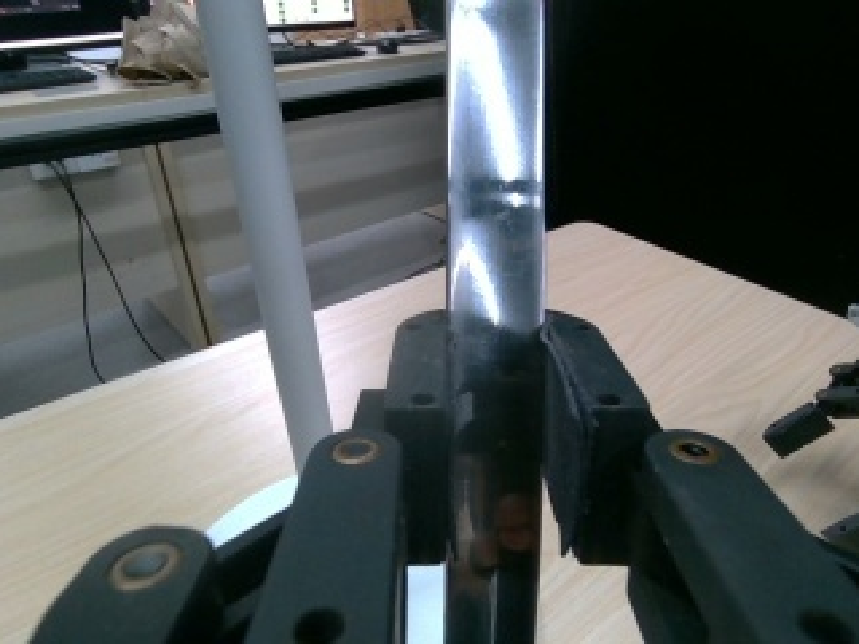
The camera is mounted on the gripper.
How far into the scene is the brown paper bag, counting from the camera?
1392 mm.

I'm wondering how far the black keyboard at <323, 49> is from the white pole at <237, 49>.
1773 mm.

